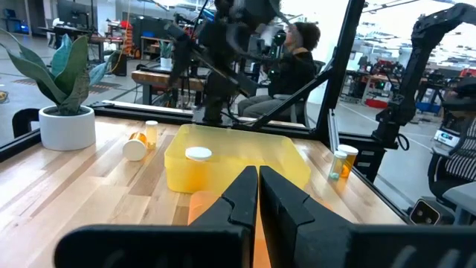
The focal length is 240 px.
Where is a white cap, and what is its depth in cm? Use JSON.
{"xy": [198, 153], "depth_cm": 42.3}
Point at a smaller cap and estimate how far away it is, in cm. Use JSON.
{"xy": [339, 155], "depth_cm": 55.4}
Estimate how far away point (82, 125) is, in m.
0.51
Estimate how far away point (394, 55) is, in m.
4.36
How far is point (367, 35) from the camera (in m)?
4.48
